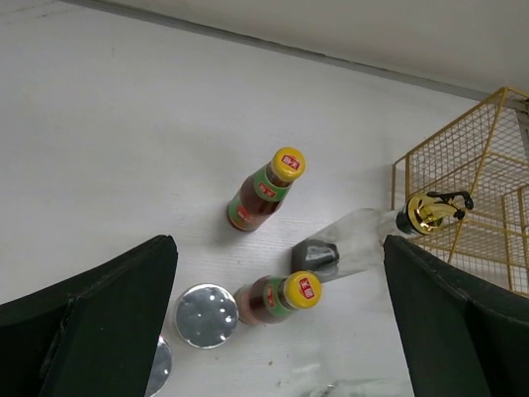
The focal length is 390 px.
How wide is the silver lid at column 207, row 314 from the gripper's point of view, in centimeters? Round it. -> 6 cm, roughly.
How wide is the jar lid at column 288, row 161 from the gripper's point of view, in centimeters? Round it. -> 3 cm, roughly.
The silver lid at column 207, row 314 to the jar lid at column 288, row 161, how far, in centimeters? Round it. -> Best guess: 16 cm.
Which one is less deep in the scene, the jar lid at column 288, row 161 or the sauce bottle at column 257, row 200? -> The nearer one is the jar lid.
